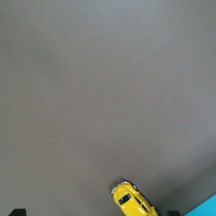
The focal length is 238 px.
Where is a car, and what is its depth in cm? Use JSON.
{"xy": [135, 205], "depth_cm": 43.1}
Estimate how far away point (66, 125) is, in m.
0.446
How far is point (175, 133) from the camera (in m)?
0.429
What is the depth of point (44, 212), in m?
0.495
